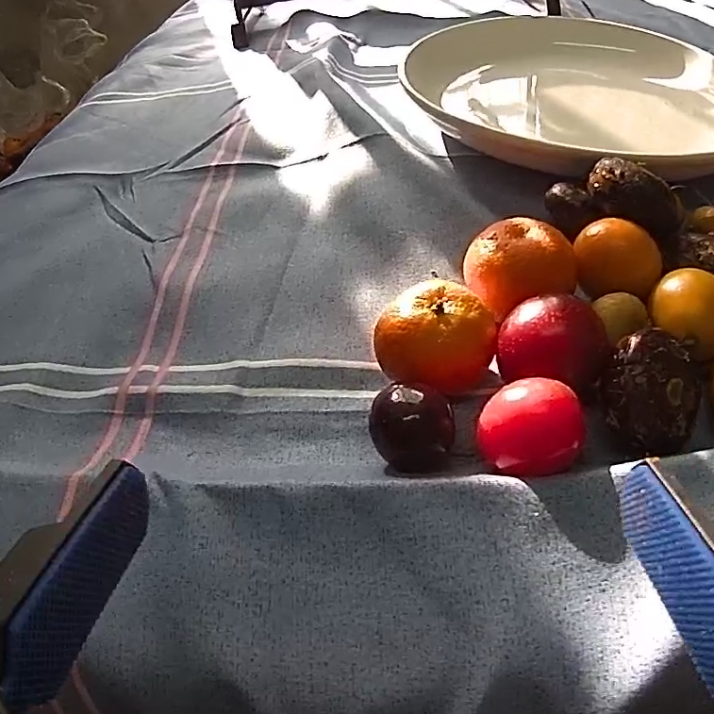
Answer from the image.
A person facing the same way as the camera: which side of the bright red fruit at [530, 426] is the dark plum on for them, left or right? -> left
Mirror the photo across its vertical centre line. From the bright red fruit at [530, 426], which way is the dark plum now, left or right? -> right
